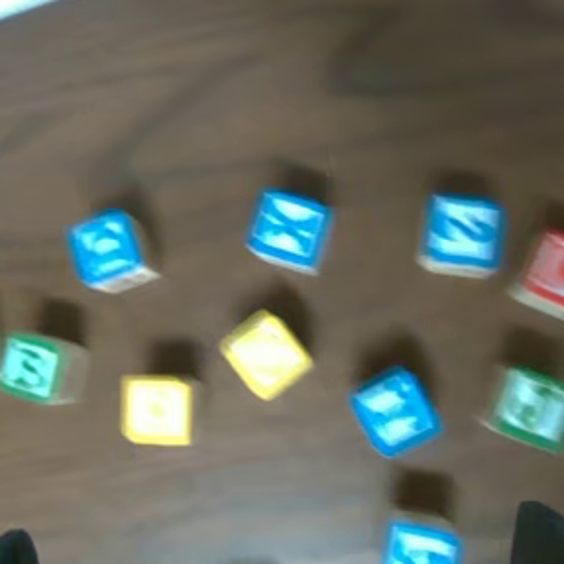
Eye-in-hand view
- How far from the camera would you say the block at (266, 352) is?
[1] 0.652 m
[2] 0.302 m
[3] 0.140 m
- 2
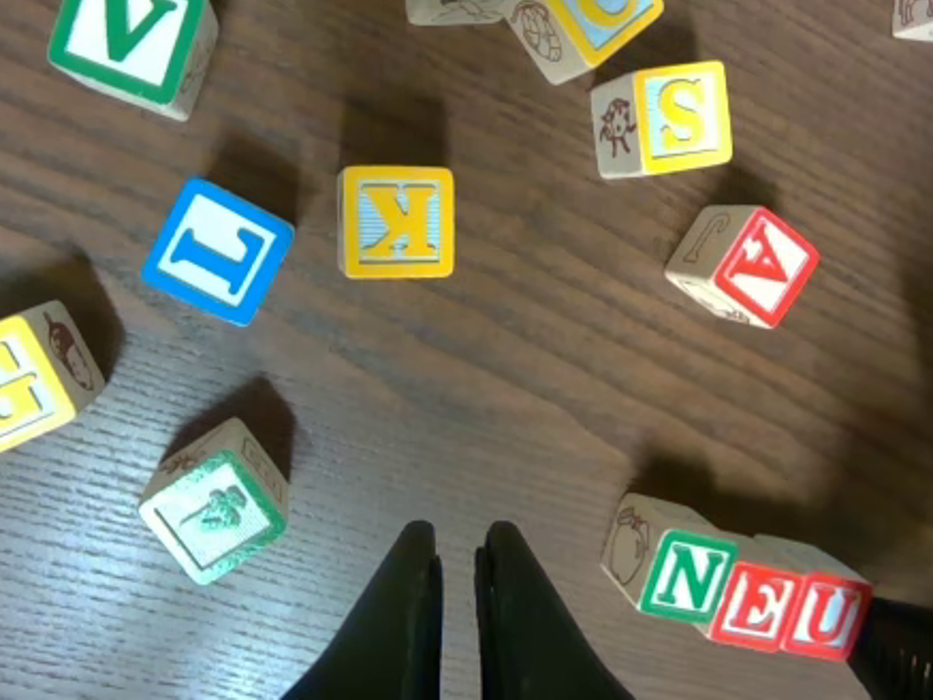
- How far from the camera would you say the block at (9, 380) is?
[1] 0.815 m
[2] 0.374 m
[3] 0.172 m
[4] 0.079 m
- 3
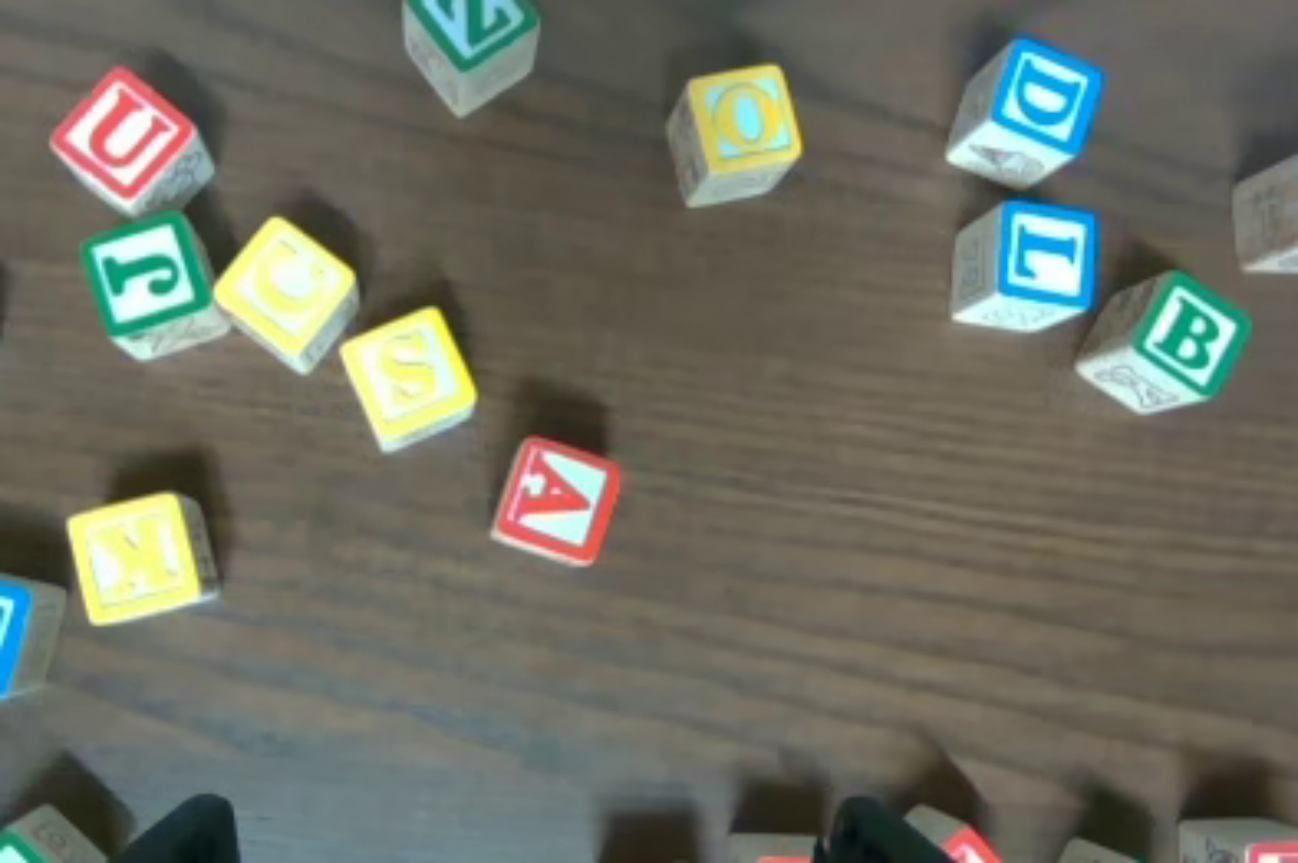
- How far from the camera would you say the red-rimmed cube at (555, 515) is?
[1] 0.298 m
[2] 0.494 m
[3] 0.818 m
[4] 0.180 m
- 1
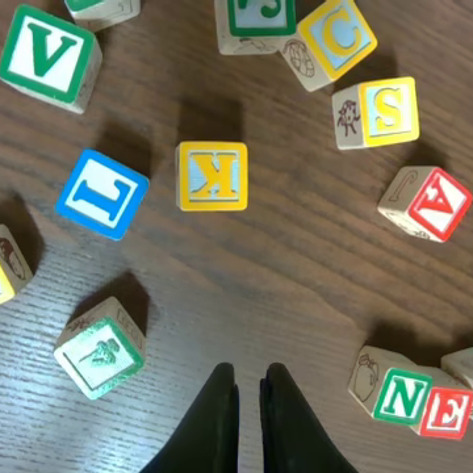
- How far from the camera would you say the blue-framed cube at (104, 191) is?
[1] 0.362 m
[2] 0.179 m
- 2
